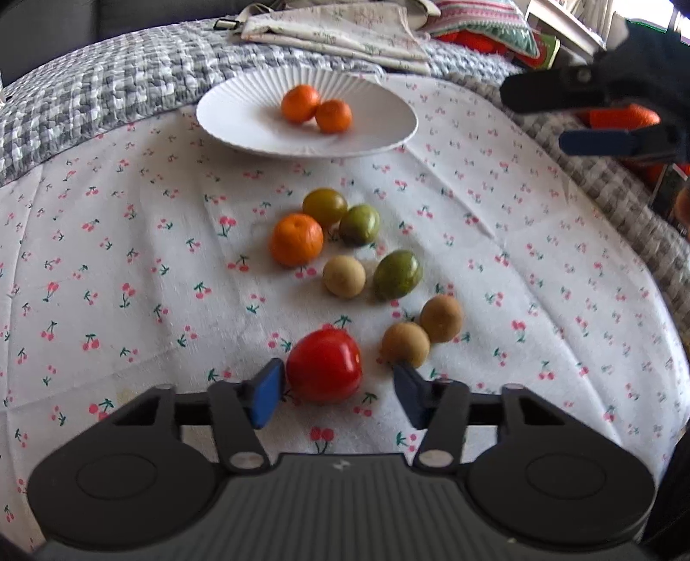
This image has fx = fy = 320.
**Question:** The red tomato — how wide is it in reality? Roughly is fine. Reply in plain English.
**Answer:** About 34 millimeters, judging by the image.

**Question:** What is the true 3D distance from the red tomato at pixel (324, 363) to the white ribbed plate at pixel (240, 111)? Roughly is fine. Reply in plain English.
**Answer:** They're about 277 millimeters apart.

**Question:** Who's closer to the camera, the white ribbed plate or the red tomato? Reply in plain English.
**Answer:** The red tomato is closer to the camera.

